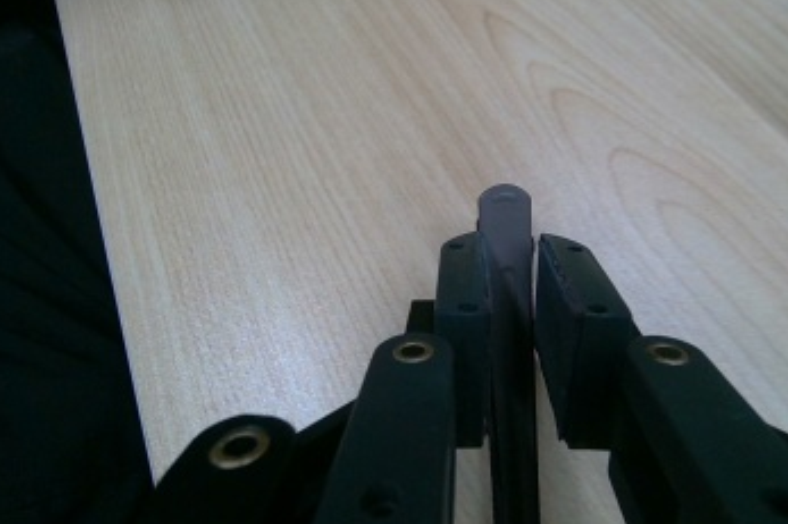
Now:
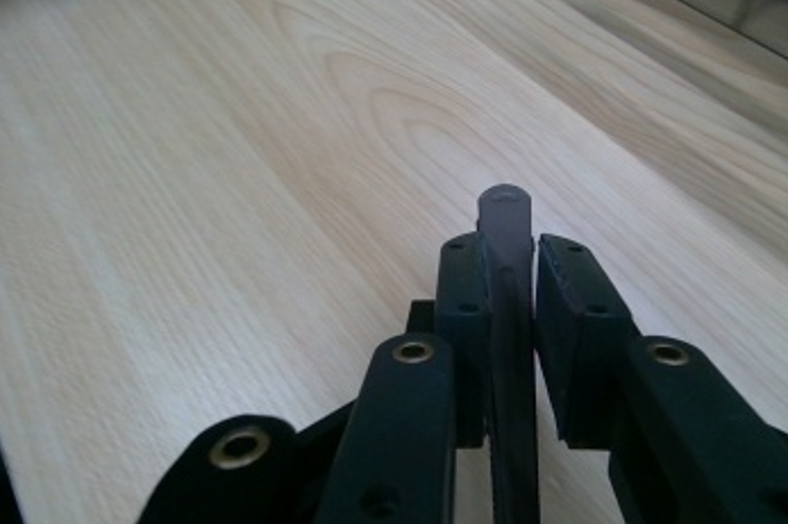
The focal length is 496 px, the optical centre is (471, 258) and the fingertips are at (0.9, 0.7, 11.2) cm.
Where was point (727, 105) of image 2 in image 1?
out of view
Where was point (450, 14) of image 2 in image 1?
[704, 59]
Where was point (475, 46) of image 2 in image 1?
[735, 105]
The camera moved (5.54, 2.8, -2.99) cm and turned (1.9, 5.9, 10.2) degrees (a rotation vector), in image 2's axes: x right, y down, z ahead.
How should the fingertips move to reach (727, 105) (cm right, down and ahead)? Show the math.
Same point in image 1: out of view, so can't triangulate
Depth ≈ 16.8 cm
Right of the camera = (x - centre x) * depth / focal length = (727 - 471) * 16.8 / 496 = 8.7 cm
Down from the camera = (y - centre y) * depth / focal length = (105 - 258) * 16.8 / 496 = -5.2 cm
Offset = (right, down, depth) - fingertips = (8.7, -5.2, 16.8) - (0.9, 0.7, 11.2) = (7.8, -5.9, 5.6) cm
If I closed now, would that point be between the fingertips? no
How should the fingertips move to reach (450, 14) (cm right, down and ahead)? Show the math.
Same point in image 1: (704, 59)
Lens distortion: small
Without the rotation = (704, 59) rotated by (-1.9, -5.9, -10.2) degrees = (607, 53)
Shift in x = 607 - 450 = 157 px
Pixels from centre = 607 - 471 = 136 px
Depth = (focal length * move right - pixels from centre * move ahead) / shift = (496 * 5.54 - 136 * (-2.99)) / 157 = (2747.84 - (-406.64)) / 157 = 3154.48 / 157 = 20.1 cm
Right of the camera = (x - centre x) * depth / focal length = (450 - 471) * 20.1 / 496 = -0.9 cm
Down from the camera = (y - centre y) * depth / focal length = (14 - 258) * 20.1 / 496 = -9.9 cm
Offset = (right, down, depth) - fingertips = (-0.9, -9.9, 20.1) - (0.9, 0.7, 11.2) = (-1.8, -10.6, 8.9) cm
If I closed now, would that point be between the fingertips? no
